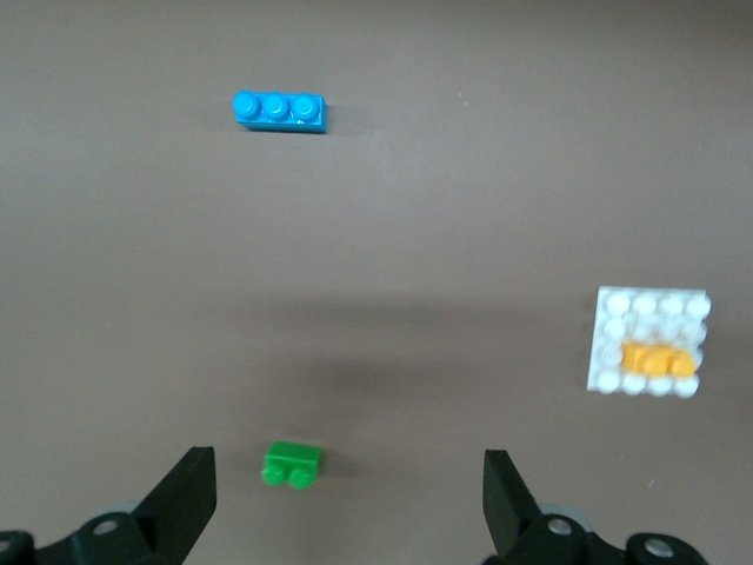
### Treated as a south-up map, would the yellow block located at (644, 359) lie to the north of the blue three-stud brick located at (260, 111)?
(a) no
(b) yes
b

### Is it wrong to say the yellow block located at (644, 359) isn't to the right of the blue three-stud brick located at (260, 111)?
(a) yes
(b) no
a

### If you listed the objects in the order a Hebrew reader scans a line, which comes first, the green two-stud brick located at (288, 462) or the yellow block located at (644, 359)?
(a) the yellow block
(b) the green two-stud brick
a

